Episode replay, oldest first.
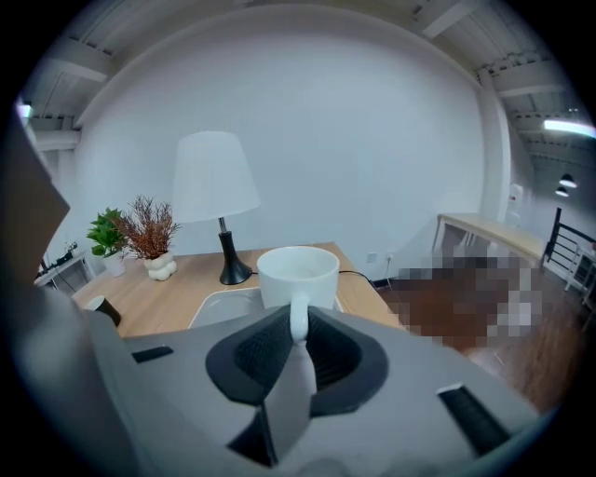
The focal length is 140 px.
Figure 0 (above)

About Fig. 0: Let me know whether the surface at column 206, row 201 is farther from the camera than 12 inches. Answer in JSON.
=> {"answer": false}
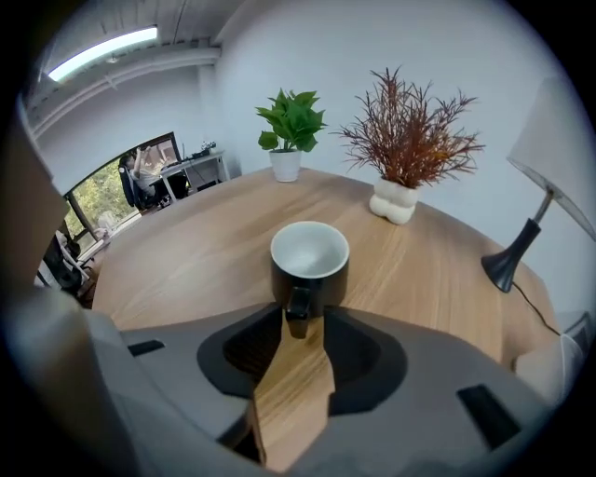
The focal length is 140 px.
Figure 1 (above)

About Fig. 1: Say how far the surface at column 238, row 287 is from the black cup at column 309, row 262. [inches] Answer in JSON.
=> {"answer_in": 3.9}
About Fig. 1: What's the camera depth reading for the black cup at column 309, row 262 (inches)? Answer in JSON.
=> {"answer_in": 6.1}
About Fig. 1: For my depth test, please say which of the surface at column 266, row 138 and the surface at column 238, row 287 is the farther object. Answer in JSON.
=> {"answer": "surface at column 266, row 138"}
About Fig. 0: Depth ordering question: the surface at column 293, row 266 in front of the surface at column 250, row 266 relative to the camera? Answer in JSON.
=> {"answer": true}
